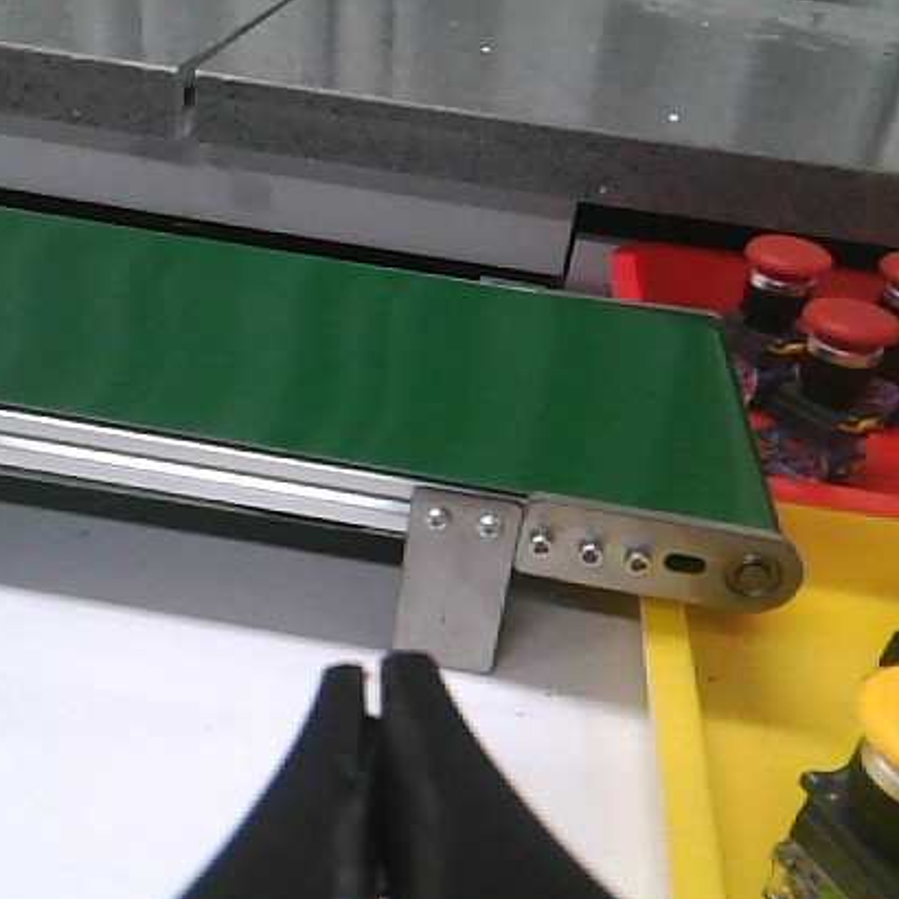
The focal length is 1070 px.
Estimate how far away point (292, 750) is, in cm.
9.2
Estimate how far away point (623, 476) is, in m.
0.330
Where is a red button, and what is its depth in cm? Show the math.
Position in the image: (781, 255)
Endpoints: (748, 257), (829, 257)
Span in pixels = 829 − 748 = 81 px
Real span ≈ 3.6 cm
Distance from the camera = focal length × real span ÷ span in pixels = 1070 × 3.6 ÷ 81 = 47.6 cm
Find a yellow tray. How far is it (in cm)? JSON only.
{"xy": [753, 693], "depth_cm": 35.1}
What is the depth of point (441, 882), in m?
0.074
